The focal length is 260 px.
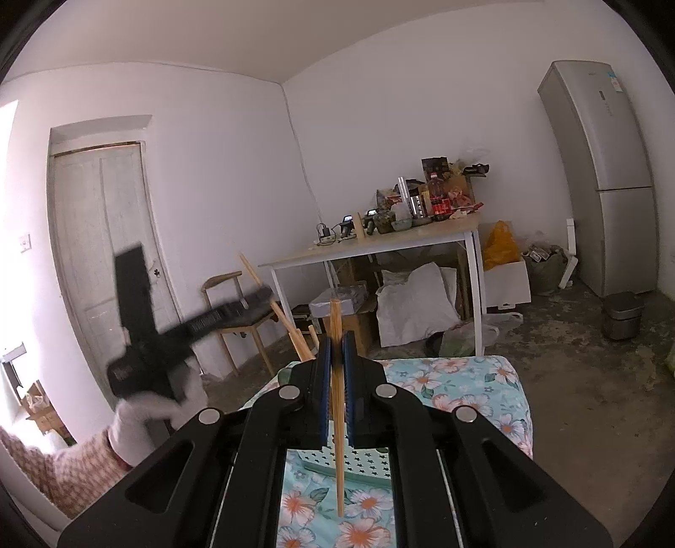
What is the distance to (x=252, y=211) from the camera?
83.78 inches

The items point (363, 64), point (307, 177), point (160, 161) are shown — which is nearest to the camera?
point (160, 161)

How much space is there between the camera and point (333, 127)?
235.7 centimetres

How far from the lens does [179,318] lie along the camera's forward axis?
1.713m

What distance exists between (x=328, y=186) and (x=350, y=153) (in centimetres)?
43.3

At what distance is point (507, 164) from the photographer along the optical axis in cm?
160.7

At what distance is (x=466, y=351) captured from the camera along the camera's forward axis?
3.875ft

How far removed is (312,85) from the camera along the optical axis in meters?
2.308

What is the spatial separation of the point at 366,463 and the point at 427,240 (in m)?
0.884

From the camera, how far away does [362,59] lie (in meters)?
1.927

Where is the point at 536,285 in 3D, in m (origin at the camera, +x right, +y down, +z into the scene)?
(1.472, 0.049, 1.471)

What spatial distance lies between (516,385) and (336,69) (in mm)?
2999

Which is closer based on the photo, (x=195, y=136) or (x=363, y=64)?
(x=195, y=136)

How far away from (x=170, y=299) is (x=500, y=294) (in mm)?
2373

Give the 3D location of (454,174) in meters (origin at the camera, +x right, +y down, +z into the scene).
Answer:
(0.911, -0.789, 1.696)

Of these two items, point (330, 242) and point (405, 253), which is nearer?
point (330, 242)

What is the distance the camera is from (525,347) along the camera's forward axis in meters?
1.092
